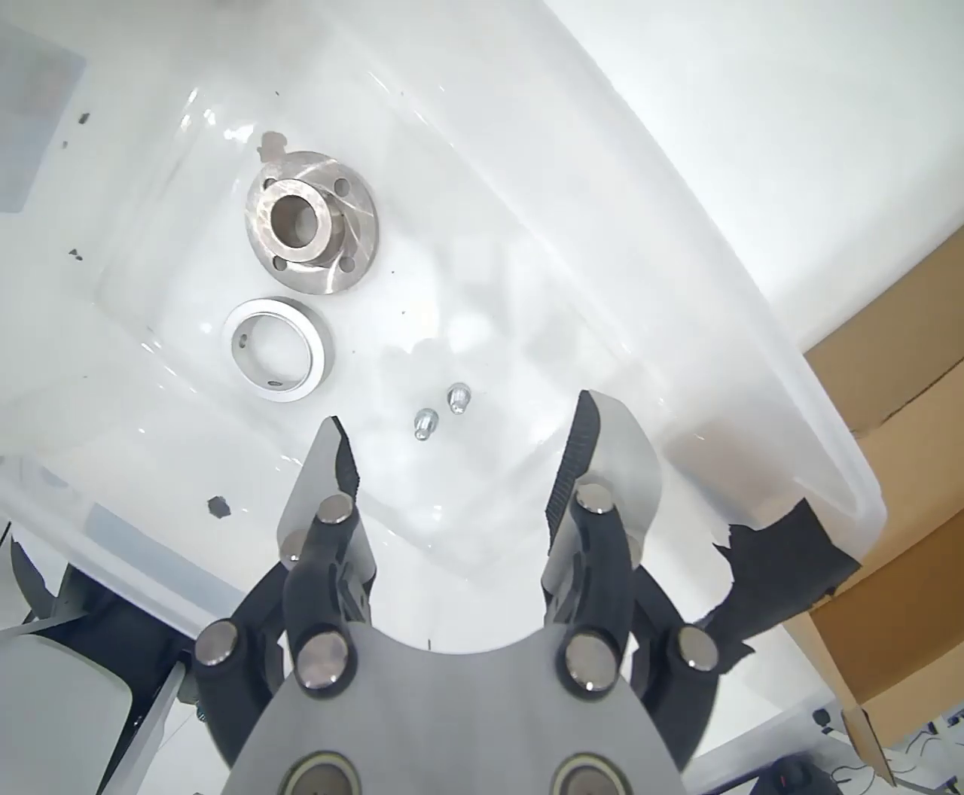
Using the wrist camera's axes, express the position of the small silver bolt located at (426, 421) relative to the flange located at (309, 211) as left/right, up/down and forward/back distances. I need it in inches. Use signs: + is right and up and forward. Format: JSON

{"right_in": 1.9, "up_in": -3.9, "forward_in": 1.8}

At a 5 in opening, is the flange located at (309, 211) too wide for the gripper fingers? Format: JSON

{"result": false}

